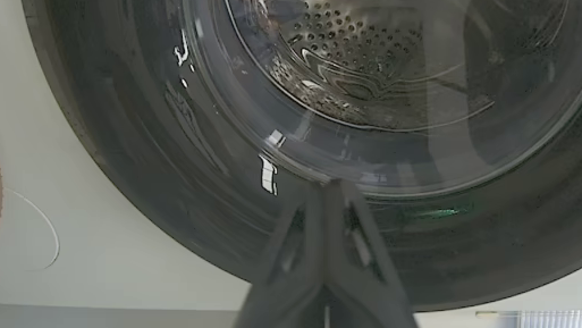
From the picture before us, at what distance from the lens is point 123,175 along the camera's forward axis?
0.413 metres

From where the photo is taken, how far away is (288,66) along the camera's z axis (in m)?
0.409

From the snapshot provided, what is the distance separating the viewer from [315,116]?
428 mm

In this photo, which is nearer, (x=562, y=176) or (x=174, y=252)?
(x=562, y=176)

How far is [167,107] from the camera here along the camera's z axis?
0.389 meters

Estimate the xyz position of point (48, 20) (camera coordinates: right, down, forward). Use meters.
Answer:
(-0.155, -0.091, 0.357)

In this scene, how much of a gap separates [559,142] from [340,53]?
164 millimetres

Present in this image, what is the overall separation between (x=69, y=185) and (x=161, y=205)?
116 millimetres

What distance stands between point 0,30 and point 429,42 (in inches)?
12.17

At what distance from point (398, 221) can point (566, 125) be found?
0.140 metres

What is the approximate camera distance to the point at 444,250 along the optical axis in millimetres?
419

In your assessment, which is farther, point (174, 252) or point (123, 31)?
point (174, 252)

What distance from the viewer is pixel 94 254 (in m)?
0.535

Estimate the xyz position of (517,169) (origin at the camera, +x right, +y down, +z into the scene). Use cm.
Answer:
(16.0, 0.5, 38.6)

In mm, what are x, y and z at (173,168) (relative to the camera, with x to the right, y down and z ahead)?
(-84, 3, 406)

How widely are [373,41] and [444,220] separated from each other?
0.470 feet

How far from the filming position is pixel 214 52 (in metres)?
0.403

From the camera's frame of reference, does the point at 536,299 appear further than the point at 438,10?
Yes

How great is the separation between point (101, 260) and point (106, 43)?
9.73 inches

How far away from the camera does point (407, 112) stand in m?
0.410

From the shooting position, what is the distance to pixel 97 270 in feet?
1.796
